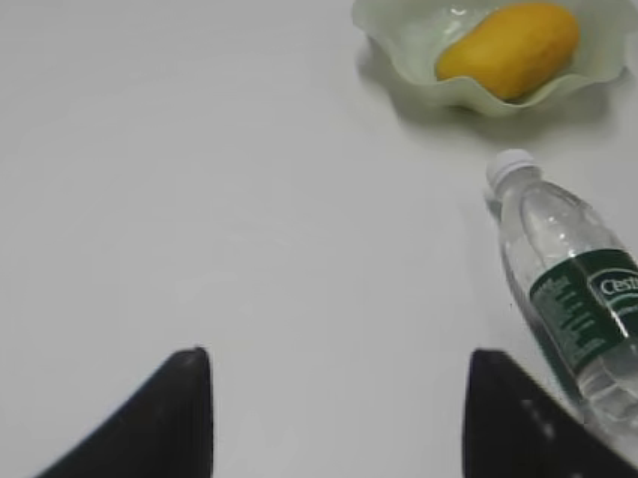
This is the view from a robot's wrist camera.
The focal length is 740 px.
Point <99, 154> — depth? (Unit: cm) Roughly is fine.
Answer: Approximately 51 cm
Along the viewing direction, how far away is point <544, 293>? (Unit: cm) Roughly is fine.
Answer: Approximately 40 cm
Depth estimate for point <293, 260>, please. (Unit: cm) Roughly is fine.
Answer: Approximately 45 cm
